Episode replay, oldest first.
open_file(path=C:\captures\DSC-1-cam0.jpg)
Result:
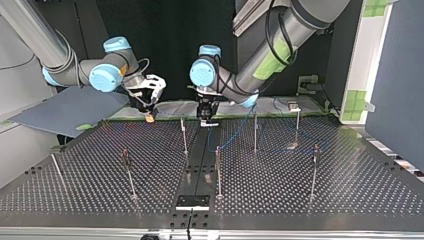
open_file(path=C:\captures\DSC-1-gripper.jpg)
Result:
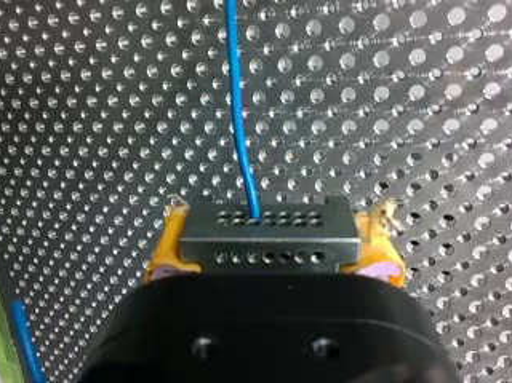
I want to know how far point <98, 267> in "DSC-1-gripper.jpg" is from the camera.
approximately 44.2 cm

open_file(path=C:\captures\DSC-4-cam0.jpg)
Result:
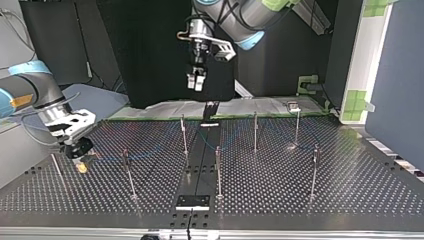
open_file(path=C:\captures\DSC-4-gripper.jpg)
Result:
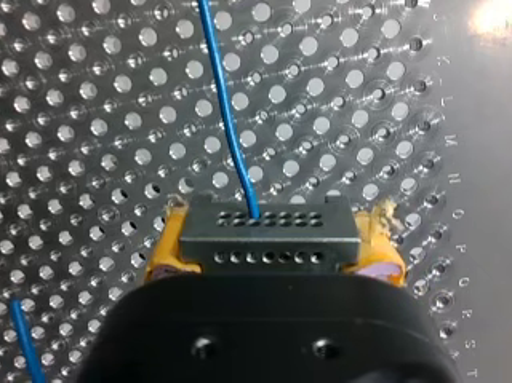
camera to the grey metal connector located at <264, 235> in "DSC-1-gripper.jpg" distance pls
approximately 11.6 cm

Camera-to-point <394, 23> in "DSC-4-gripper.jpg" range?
approximately 23.4 cm

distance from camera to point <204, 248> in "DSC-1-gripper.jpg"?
approximately 11.7 cm

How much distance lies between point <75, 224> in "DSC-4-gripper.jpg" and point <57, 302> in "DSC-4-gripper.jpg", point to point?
approximately 5.7 cm

